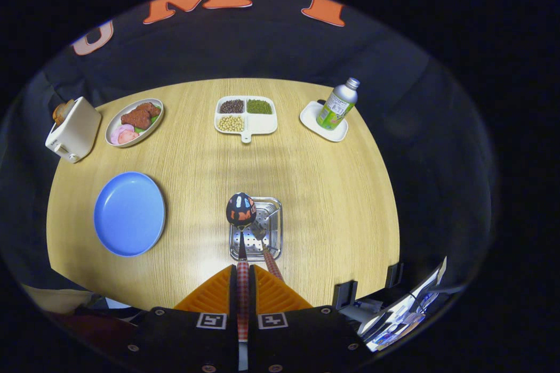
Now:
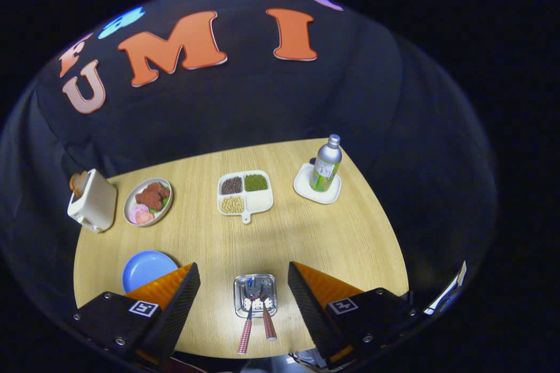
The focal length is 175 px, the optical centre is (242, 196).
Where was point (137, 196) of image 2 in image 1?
[123, 116]
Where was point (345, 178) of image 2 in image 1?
[352, 125]
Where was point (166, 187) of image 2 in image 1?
[157, 106]
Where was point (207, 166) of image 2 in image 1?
[206, 89]
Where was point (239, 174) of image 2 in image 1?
[242, 97]
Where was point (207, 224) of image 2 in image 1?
[200, 142]
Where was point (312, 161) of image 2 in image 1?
[320, 101]
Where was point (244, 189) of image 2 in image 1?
[246, 111]
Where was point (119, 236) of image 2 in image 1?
[97, 161]
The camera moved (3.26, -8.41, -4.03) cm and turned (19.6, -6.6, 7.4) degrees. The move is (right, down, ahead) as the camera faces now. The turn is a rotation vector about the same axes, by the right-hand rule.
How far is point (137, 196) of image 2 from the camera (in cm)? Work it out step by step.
Match in image 1: (123, 116)
Lens distortion: too large to triangulate
Estimated depth: about 54.9 cm
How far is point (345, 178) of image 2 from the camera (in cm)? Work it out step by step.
Match in image 1: (352, 125)
Lens distortion: too large to triangulate
Estimated depth: about 49.3 cm
